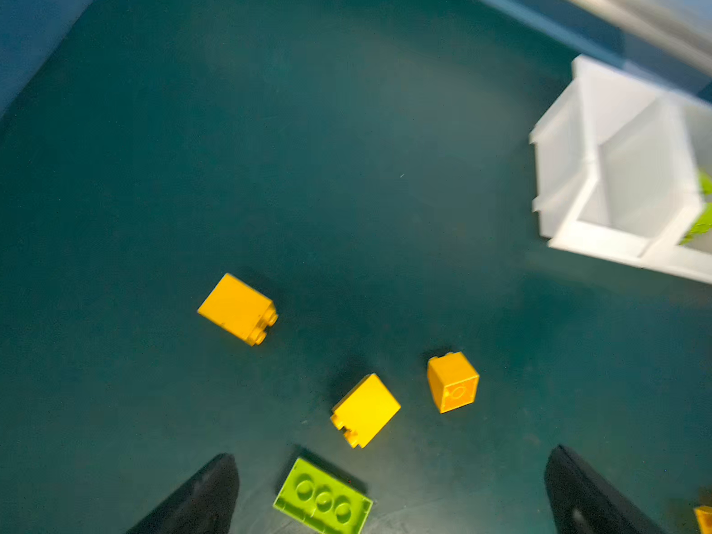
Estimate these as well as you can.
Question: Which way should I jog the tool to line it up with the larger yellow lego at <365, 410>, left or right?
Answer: left

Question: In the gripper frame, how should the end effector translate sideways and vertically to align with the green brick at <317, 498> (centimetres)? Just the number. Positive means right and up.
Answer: [-5.1, -14.0]

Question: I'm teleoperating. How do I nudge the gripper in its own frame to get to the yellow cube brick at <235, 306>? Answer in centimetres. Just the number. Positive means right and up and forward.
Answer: [-10.9, -2.9, 12.0]

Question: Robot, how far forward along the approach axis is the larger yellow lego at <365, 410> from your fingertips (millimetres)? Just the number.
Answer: 91

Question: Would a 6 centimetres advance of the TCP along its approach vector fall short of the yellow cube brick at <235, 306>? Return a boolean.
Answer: true

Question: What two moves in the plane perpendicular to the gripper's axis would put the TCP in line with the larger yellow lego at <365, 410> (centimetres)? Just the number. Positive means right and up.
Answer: [-1.8, -9.2]

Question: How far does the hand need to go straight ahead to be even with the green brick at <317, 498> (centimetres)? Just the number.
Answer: 6.1

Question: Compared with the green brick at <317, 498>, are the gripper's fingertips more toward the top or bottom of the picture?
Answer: top

